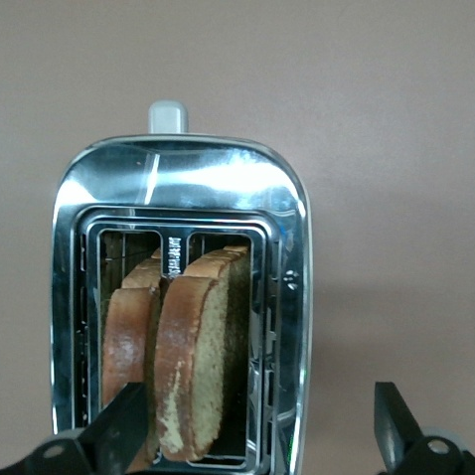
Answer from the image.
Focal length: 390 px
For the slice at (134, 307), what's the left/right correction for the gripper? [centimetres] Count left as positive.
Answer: 7
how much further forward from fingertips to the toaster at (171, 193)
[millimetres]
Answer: 56
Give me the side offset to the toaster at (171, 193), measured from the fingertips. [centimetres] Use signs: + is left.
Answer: 5
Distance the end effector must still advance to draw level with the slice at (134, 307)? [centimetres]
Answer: 3
